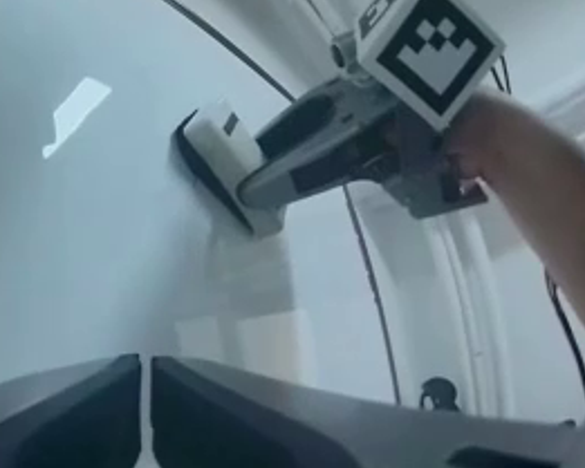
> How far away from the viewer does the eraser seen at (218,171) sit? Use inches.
Approximately 9.6 inches.
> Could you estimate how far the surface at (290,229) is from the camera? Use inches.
Approximately 13.3 inches.
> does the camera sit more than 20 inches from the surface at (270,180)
No.
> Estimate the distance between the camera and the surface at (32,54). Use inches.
Approximately 5.1 inches.
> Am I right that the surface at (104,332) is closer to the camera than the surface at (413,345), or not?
Yes.
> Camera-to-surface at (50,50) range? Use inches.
Approximately 5.5 inches.
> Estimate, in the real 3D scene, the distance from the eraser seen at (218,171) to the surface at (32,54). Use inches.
Approximately 5.9 inches.
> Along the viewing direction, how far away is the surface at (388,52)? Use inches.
Approximately 6.7 inches.
